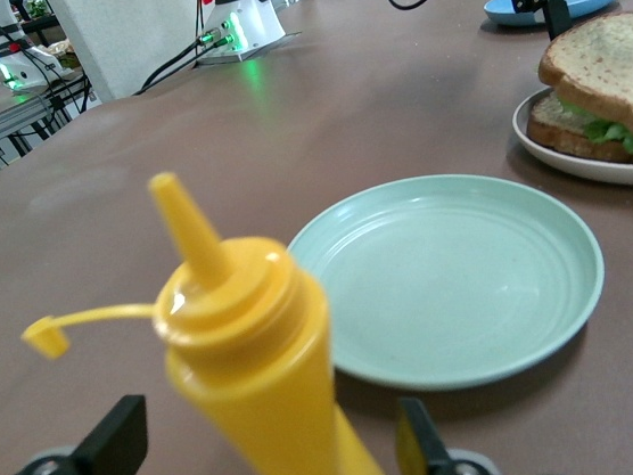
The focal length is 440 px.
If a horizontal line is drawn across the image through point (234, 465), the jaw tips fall above it.
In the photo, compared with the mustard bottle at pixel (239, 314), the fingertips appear lower.
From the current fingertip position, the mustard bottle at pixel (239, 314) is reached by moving 0.4 centimeters to the left, 5.2 centimeters up and 6.0 centimeters back.
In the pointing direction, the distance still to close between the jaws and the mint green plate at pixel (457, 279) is 12.5 centimeters.
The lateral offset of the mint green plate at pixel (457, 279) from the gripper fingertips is 11.1 centimeters to the right.
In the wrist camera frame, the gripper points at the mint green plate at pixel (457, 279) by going up.
